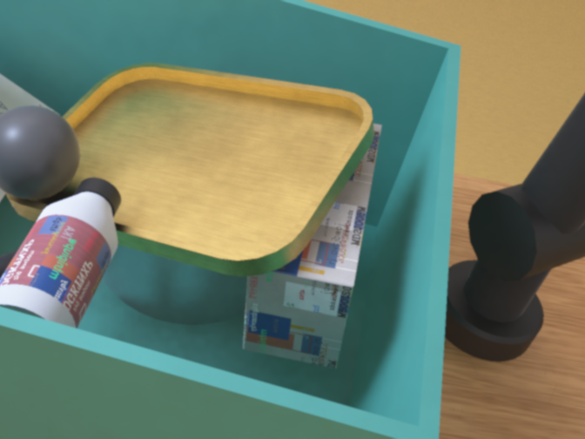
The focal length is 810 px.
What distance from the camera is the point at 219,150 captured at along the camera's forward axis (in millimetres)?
600

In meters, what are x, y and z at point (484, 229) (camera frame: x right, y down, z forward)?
(0.161, 0.008, 0.680)

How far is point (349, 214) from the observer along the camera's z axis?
0.553 m

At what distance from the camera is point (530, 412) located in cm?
70.9

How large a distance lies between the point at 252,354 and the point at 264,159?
189 millimetres

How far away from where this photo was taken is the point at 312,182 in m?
0.555

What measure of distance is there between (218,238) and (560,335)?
0.408 metres

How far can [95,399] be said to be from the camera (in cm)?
42.7

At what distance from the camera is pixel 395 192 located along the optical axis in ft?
2.500

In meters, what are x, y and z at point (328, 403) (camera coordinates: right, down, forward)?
(0.018, 0.092, 0.406)

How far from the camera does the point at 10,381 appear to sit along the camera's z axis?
0.430 m

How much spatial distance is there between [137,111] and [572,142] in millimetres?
339

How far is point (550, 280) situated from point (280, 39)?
1.230 ft

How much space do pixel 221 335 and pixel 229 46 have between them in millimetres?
256

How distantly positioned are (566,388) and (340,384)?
0.704ft

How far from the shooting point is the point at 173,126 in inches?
24.87

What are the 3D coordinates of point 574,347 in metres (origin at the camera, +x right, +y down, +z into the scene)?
(0.269, 0.122, 0.775)

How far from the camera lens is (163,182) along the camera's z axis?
1.914ft
